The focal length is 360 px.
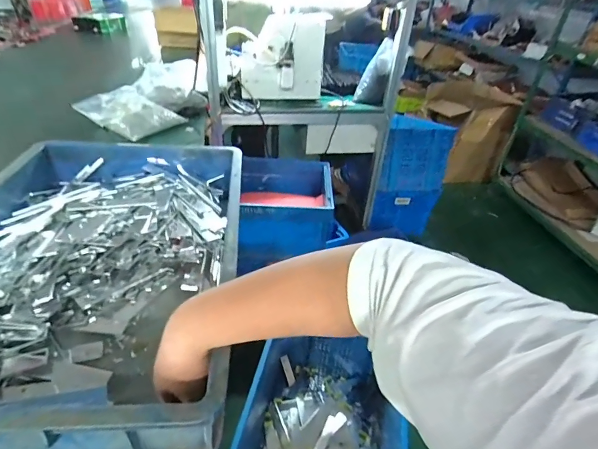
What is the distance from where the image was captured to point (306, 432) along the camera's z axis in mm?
1107

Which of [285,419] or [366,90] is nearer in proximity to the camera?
[285,419]

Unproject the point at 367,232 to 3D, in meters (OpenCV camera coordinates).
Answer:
(0.373, 0.041, 1.944)

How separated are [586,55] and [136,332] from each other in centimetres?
258.1

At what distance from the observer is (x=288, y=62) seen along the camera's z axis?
4.613 feet

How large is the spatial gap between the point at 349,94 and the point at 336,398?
1.287 m

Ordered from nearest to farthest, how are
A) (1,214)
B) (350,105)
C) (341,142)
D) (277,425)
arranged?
(1,214), (277,425), (350,105), (341,142)

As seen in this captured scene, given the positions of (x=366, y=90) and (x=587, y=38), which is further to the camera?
(x=587, y=38)

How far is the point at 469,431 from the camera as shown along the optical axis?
0.246 meters

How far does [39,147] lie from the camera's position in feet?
2.435

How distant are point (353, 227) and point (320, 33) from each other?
43.84 inches

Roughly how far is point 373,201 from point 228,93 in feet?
2.973

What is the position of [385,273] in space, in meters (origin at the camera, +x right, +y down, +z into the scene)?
(0.079, 0.045, 0.325)

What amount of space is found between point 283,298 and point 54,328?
1.220ft

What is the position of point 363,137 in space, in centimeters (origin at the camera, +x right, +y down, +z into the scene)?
(30.9, -41.6, 172.4)

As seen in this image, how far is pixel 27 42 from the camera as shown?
2.203 metres

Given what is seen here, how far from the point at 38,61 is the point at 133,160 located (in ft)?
6.392

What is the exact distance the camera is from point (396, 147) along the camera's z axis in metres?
1.724

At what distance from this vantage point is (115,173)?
764 millimetres

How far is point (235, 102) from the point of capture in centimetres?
140.2

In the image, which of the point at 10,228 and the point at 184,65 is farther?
the point at 184,65

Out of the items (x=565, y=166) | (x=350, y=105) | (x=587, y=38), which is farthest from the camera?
(x=565, y=166)

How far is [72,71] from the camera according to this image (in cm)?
211.9
